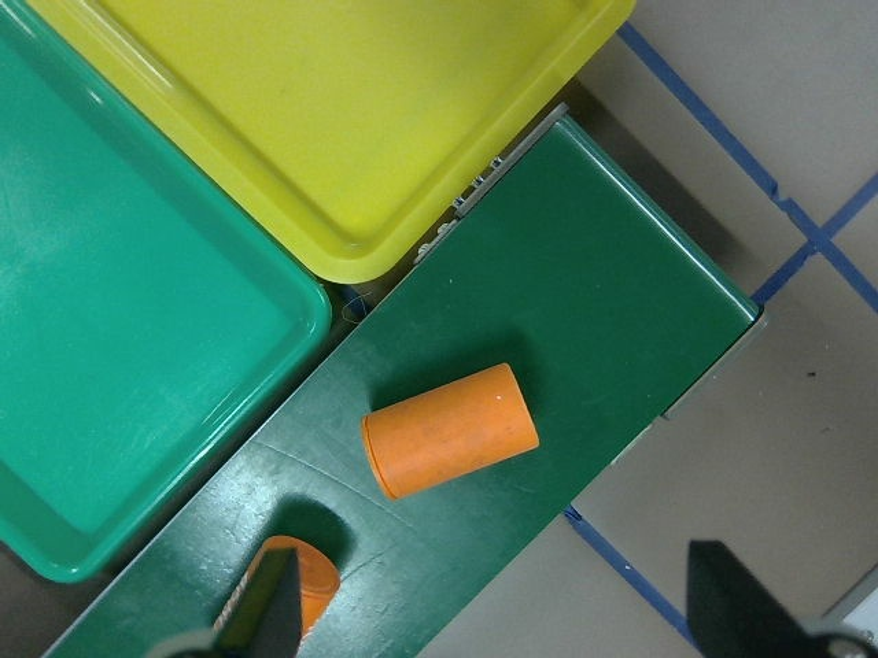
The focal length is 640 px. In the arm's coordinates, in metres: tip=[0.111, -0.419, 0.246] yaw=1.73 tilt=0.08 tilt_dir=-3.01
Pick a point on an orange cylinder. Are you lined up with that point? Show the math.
Orange cylinder: at (458, 428)
Spot straight below the gripper: (466, 438)
Gap right in the picture ≈ -0.004 m
Gap up in the picture ≈ 0.005 m
Picture right, in the arm's axes = (cos(yaw), sin(yaw)) = (cos(1.73), sin(1.73)) = (-0.159, 0.987)
Picture up, in the arm's axes = (-sin(yaw), cos(yaw)) = (-0.987, -0.159)
Move = gap right * picture right + gap up * picture up = -0.004 * (-0.159, 0.987) + 0.005 * (-0.987, -0.159) = (-0.004, -0.005) m
Target = tip + move = (0.111, -0.419) + (-0.004, -0.005) = (0.107, -0.424) m
Distance to move = sqrt((-0.004)^2 + (-0.005)^2) = 0.006 m
Lined up (within 0.02 m)? 0.006 < 0.02, so yes
